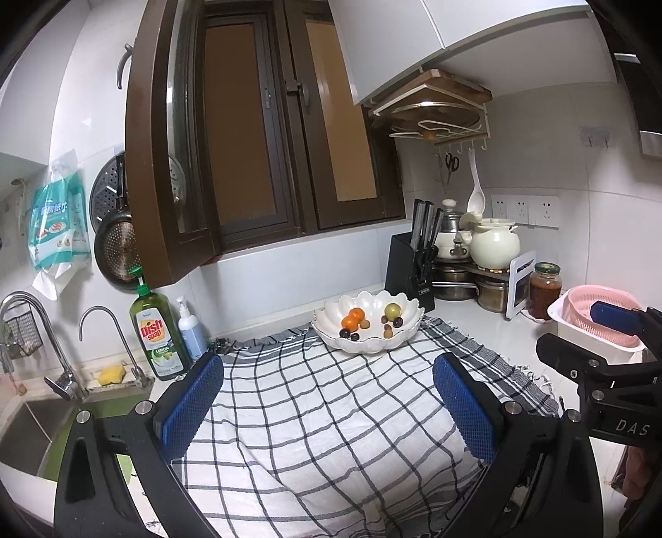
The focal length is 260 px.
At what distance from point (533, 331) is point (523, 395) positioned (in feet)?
0.846

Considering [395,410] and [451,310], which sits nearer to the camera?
[395,410]

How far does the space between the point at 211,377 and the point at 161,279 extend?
348 millimetres

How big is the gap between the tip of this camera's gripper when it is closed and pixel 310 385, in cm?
40.2

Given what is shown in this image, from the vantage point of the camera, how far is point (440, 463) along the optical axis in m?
0.261

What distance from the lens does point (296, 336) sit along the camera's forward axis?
69.9 cm

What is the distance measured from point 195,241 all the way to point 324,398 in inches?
16.24

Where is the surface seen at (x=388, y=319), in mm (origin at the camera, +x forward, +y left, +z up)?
(681, -165, -105)

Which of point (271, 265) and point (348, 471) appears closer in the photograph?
point (348, 471)

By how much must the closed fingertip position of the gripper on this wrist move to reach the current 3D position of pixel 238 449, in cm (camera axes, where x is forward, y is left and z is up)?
(19.4, 14.3, -23.5)

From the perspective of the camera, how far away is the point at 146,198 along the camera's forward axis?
0.316 metres

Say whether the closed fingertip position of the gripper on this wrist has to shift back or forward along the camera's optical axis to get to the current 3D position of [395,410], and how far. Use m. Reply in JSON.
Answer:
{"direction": "forward", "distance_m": 0.253}

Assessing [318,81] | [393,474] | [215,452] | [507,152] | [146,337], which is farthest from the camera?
[318,81]

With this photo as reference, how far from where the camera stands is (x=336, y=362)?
55.7 centimetres

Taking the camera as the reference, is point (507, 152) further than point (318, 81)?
No

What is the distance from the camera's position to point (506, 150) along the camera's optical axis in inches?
22.86

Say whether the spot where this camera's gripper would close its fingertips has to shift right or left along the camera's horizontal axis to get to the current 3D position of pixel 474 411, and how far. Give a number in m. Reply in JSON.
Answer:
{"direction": "right", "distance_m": 0.051}

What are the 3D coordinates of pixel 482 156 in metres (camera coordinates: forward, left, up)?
(0.674, -0.527, 0.427)

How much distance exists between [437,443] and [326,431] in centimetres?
17.9

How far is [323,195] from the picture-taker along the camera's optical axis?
0.786 m

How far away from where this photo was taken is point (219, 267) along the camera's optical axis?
2.122ft

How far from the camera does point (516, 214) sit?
0.621 metres

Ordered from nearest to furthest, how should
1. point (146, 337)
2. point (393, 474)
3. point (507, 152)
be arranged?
point (393, 474)
point (146, 337)
point (507, 152)

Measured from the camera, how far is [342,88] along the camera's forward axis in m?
0.739

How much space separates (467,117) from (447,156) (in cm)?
19.3

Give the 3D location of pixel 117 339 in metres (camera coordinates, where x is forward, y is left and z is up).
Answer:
(0.572, 0.652, -0.179)

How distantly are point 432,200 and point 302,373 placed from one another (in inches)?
29.54
